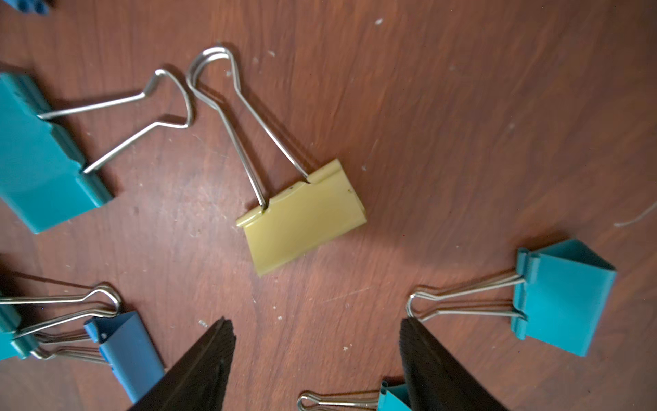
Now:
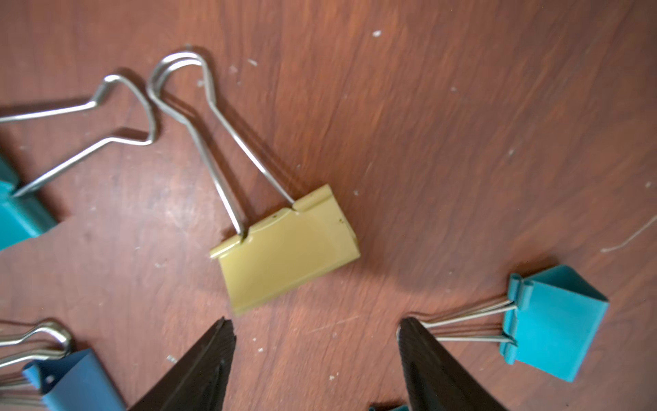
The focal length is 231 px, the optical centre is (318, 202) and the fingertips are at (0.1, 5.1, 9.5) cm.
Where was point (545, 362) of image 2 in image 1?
[556, 337]
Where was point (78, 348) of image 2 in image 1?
[126, 310]
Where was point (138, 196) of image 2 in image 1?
[177, 174]
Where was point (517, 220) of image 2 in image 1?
[521, 193]
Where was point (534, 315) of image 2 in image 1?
[543, 289]
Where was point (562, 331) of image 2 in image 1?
[572, 304]
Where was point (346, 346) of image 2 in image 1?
[358, 317]
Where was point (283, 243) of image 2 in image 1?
[298, 213]
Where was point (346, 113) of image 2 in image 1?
[353, 95]
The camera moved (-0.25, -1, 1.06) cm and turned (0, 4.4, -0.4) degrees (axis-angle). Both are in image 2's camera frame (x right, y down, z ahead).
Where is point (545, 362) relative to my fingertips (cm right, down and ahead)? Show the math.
In image 1: (556, 337)
Lens distortion: small
With the camera's turn undone = (556, 337) rotated by (0, -4.4, 0.4) degrees = (521, 329)
Parallax in y = 329 - 362 = -33 px
Pixels from centre = 329 - 202 = 127 px
Depth = (focal length · move down - pixels from centre · move ahead) / parallax = (231 · (-1) - 127 · 1.06) / (-33) = (-231 - 134.62) / (-33) = -365.62 / (-33) = 11.1 cm
Right of the camera ≈ 11.0 cm
Down from the camera ≈ 7.2 cm
From the fingertips = (right, down, depth) - fingertips = (11.0, 7.2, 11.1) - (0.1, 5.1, 9.5) = (10.9, 2.1, 1.6) cm
Between the fingers? no
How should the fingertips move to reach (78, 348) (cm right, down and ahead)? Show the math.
In image 1: (126, 310)
Lens distortion: small
With the camera's turn undone = (126, 310) rotated by (0, -4.4, 0.4) degrees = (93, 316)
Parallax in y = 316 - 348 = -32 px
Pixels from centre = 316 - 202 = 114 px
Depth = (focal length · move down - pixels from centre · move ahead) / parallax = (231 · (-1) - 114 · 1.06) / (-32) = (-231 - 120.84) / (-32) = -351.84 / (-32) = 11.0 cm
Right of the camera ≈ -11.5 cm
Down from the camera ≈ 6.6 cm
From the fingertips = (right, down, depth) - fingertips = (-11.5, 6.6, 11.0) - (0.1, 5.1, 9.5) = (-11.6, 1.5, 1.5) cm
Between the fingers? no
